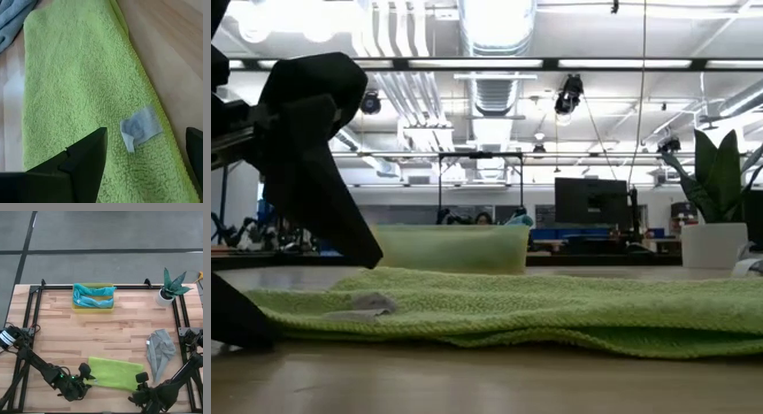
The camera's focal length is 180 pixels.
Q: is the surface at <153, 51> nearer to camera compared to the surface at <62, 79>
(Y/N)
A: Y
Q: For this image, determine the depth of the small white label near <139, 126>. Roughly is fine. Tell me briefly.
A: Approximately 5 inches.
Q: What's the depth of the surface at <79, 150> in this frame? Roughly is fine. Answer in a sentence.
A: The surface at <79, 150> sits about 3 inches away.
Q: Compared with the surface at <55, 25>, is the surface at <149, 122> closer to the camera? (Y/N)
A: Y
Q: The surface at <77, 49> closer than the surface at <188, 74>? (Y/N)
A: N
